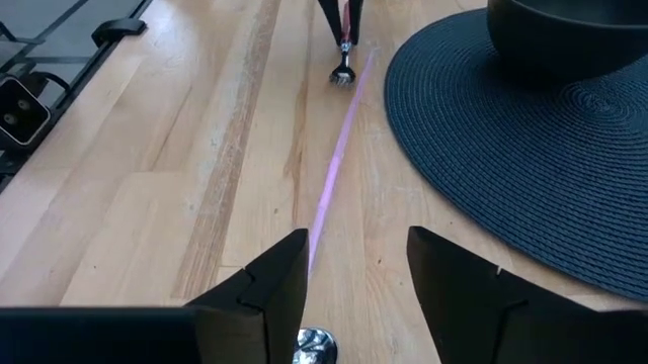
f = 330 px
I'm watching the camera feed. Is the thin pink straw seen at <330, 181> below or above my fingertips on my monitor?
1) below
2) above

2) above

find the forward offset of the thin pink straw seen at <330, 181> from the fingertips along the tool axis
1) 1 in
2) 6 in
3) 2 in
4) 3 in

2) 6 in

